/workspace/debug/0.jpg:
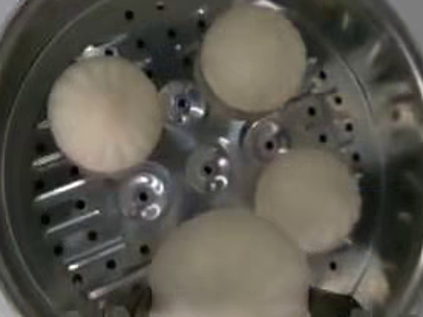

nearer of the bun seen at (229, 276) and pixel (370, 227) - The bun seen at (229, 276).
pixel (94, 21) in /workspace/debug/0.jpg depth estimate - 35.7 centimeters.
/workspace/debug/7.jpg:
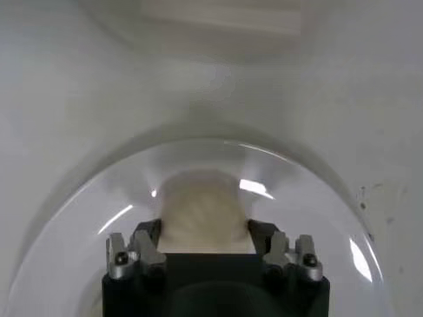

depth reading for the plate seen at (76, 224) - 22.0 centimeters.
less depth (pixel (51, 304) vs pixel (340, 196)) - Pixel (51, 304).
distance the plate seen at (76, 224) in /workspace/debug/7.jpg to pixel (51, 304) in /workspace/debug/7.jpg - 6.8 centimeters.
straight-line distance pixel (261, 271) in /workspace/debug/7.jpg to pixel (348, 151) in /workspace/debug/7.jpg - 18.5 centimeters.
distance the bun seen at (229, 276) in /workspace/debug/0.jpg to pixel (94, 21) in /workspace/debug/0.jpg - 22.0 centimeters.
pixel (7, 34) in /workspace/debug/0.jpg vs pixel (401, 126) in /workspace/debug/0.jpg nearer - Pixel (7, 34) in /workspace/debug/0.jpg.
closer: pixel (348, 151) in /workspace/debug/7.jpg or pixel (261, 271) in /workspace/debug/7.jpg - Pixel (261, 271) in /workspace/debug/7.jpg.
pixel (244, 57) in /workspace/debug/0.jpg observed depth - 34.0 centimeters.
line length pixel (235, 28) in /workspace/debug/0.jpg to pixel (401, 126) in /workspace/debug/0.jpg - 13.1 centimeters.
